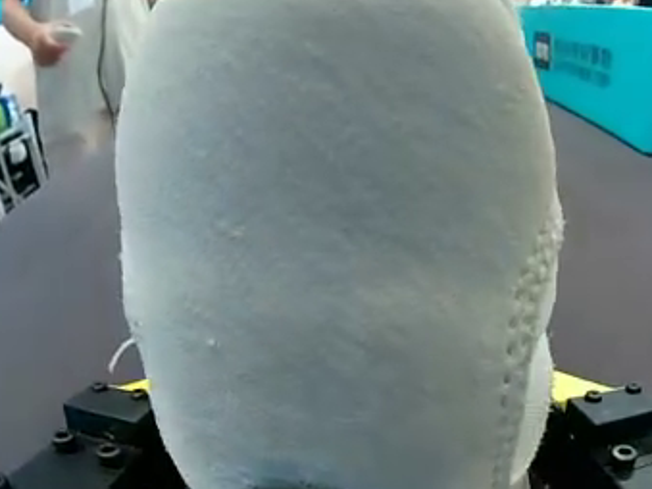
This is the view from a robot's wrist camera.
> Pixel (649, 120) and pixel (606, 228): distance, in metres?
0.188 m.
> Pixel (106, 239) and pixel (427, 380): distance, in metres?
0.269 m.
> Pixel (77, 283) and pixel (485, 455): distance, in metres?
0.237 m.
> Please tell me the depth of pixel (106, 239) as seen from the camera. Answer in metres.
0.255 m.
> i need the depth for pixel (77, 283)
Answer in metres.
0.211 m.
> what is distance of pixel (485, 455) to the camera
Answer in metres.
0.048 m.
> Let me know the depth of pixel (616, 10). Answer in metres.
0.277 m.
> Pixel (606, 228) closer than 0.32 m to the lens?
Yes.
